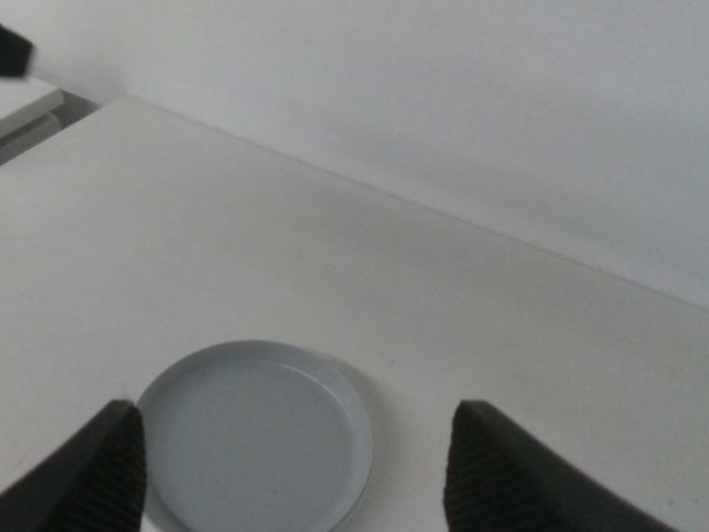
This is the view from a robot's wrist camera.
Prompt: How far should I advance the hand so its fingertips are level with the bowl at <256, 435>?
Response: around 0.346 m

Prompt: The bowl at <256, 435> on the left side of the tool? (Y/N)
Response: Y

